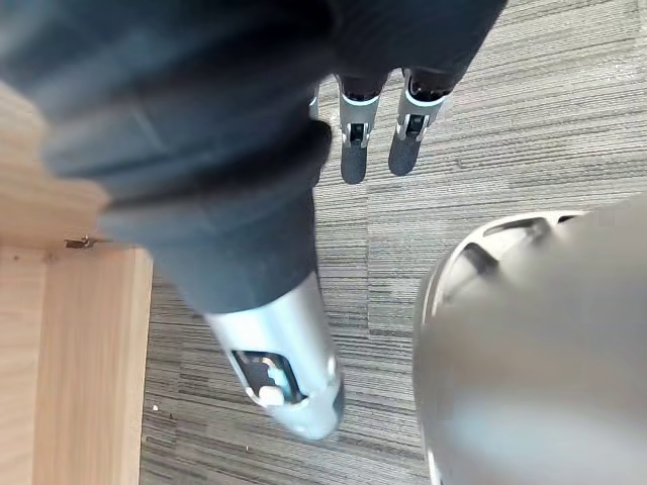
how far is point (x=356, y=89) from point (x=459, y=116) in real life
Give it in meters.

Around 0.532 meters, point to point.

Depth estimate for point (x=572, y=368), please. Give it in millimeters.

I'd say 120 millimeters.

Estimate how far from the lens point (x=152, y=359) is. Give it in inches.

About 31.5 inches.

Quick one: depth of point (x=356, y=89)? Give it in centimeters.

Maybe 12.1 centimeters.

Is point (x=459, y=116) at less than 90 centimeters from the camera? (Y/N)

Y

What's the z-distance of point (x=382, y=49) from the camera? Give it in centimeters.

Maybe 5.7 centimeters.

